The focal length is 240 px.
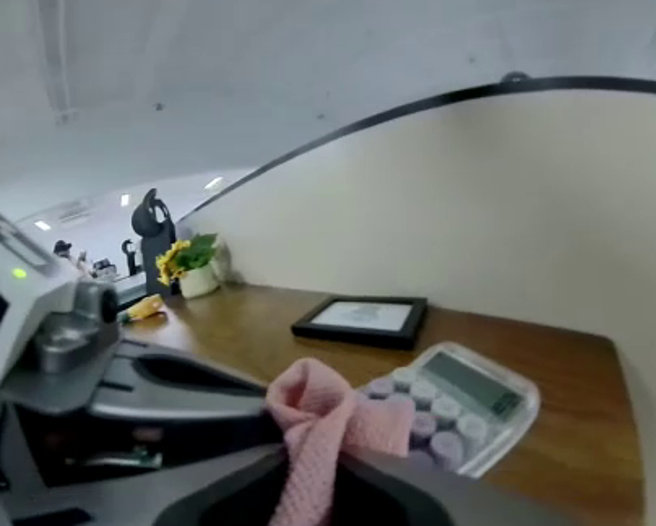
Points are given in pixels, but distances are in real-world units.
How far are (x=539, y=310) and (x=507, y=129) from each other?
7.91 inches

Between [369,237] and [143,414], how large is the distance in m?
0.35

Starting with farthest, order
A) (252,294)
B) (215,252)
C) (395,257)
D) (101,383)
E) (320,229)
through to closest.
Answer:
1. (215,252)
2. (252,294)
3. (320,229)
4. (395,257)
5. (101,383)

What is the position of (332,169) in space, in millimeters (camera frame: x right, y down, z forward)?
(7, -151, 400)

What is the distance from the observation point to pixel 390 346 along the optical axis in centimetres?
24.6

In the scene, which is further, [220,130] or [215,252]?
[220,130]

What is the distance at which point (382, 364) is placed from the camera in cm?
22.3

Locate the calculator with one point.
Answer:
(465,388)

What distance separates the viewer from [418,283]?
33.8cm

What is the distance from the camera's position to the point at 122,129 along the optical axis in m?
2.89

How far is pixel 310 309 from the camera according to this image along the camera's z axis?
0.40m

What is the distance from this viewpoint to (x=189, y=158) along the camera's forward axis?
12.153ft

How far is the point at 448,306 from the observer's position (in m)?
0.31

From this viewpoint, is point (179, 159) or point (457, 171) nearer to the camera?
point (457, 171)

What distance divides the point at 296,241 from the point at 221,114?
4.24m

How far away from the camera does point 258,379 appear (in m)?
0.23

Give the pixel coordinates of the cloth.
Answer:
(317, 418)

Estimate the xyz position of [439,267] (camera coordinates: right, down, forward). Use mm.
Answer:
(145, 2, 312)

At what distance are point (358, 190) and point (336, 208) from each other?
5.1 cm
